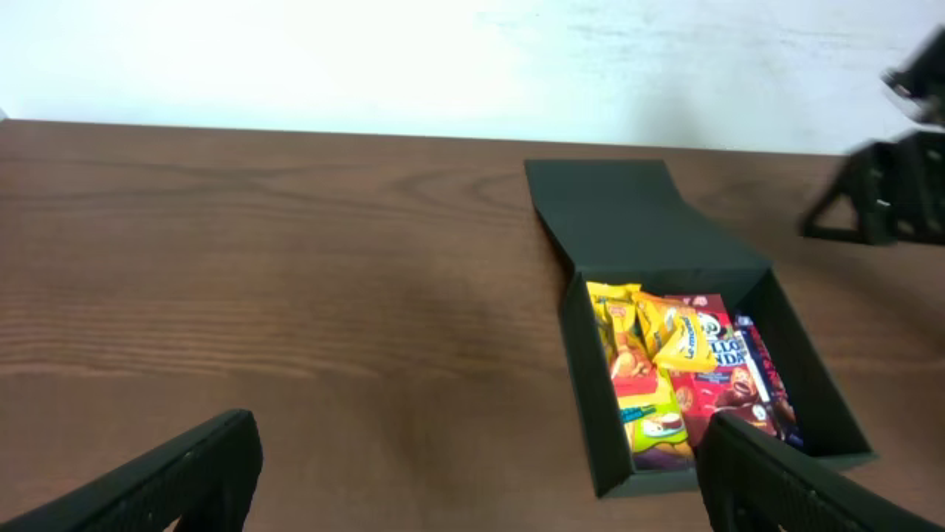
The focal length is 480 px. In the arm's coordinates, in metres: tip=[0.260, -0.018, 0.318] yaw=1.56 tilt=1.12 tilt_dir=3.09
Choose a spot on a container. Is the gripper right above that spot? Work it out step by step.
Container: at (582, 386)
Going straight down, the gripper lands: below the image
Error right in the image: about 0.126 m
Error up in the image: about 0.151 m
Image right, in the arm's axes = (cos(yaw), sin(yaw)) = (cos(1.56), sin(1.56)) = (0.011, 1.000)
Image up, in the arm's axes = (-sin(yaw), cos(yaw)) = (-1.000, 0.011)
Move = error right * image right + error up * image up = 0.126 * (0.011, 1.000) + 0.151 * (-1.000, 0.011) = (-0.150, 0.128) m
Goal = tip + move = (0.260, -0.018) + (-0.150, 0.128) = (0.110, 0.110) m
Length of the move = sqrt((-0.150)^2 + 0.128^2) = 0.197 m
Lined up (within 0.02 m)? 0.197 >= 0.02, so no
